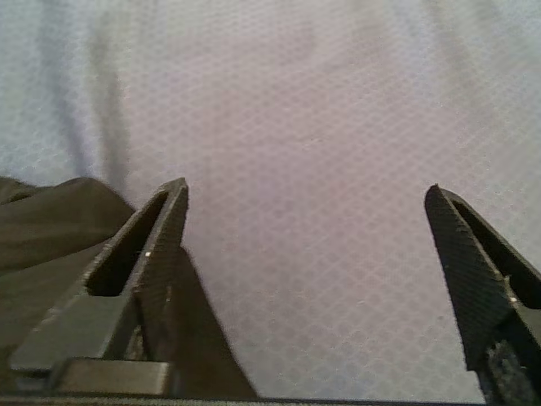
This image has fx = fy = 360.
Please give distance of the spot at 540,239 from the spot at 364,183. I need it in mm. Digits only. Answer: 106
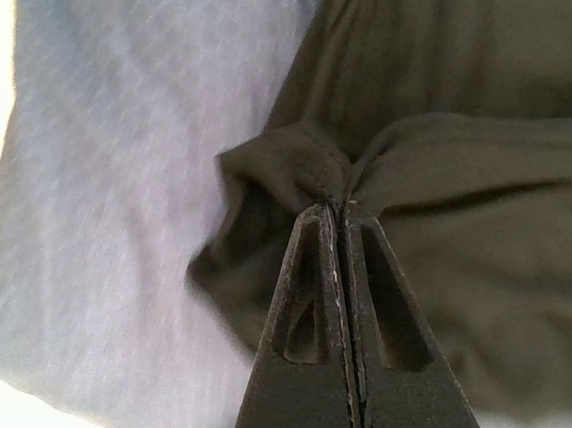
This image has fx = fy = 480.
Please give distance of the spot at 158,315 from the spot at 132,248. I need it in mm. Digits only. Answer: 30
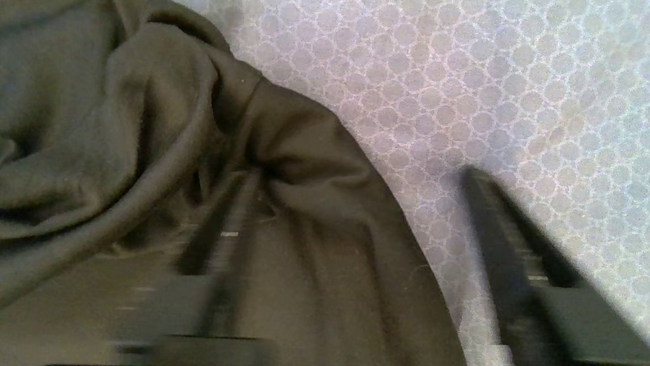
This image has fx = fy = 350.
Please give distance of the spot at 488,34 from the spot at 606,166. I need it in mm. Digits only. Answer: 69
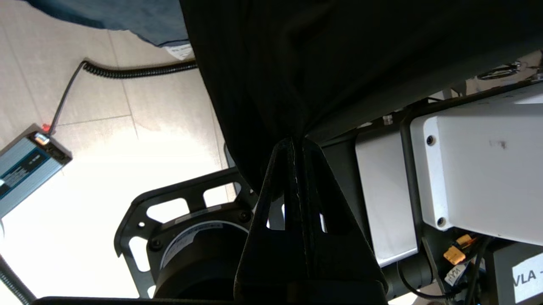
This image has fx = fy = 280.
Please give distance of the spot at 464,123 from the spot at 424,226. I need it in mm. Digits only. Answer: 117
